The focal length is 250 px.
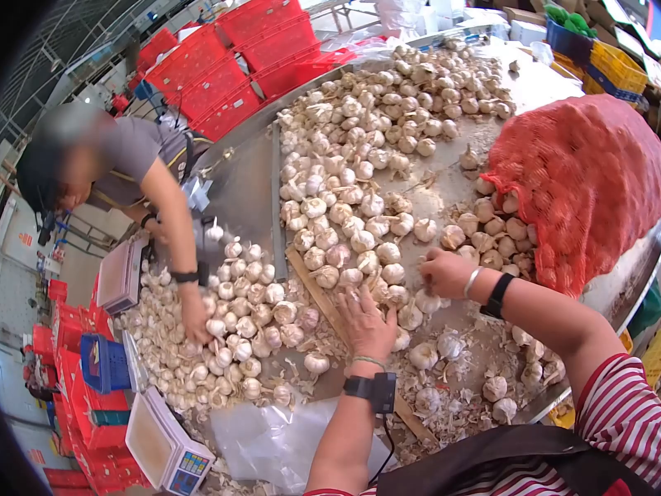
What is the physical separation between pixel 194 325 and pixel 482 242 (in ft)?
2.224

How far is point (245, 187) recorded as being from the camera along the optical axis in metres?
0.848

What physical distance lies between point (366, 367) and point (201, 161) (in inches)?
37.13

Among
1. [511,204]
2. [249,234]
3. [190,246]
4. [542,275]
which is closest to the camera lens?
[542,275]

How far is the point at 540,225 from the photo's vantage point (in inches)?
14.61

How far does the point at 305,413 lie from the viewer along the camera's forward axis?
46.6cm

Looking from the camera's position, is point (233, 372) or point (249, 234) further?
point (249, 234)

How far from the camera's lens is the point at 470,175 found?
0.550 metres

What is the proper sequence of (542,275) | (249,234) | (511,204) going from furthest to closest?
(249,234), (511,204), (542,275)

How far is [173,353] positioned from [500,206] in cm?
92.9

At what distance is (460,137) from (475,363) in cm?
58.0

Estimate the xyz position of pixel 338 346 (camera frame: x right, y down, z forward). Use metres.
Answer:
(0.016, 0.212, 0.517)

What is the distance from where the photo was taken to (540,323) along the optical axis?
24.7cm

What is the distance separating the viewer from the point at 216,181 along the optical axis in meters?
0.876

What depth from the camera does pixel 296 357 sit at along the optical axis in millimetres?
547

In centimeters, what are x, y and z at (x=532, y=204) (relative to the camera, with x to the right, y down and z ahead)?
(40.9, -9.1, 38.9)

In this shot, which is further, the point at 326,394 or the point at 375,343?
the point at 326,394

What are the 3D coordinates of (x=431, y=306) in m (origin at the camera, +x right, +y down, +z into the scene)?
(0.196, 0.114, 0.460)

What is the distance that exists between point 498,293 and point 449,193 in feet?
1.058

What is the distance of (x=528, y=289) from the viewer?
27.5 centimetres

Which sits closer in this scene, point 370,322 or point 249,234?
point 370,322

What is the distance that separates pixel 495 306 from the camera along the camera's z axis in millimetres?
320

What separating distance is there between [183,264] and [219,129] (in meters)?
1.697
